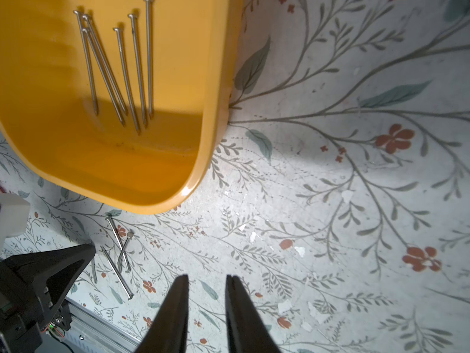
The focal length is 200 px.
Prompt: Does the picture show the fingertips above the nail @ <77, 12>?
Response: no

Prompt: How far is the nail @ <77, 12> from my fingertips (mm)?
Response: about 205mm

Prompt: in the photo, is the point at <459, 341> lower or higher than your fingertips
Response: lower

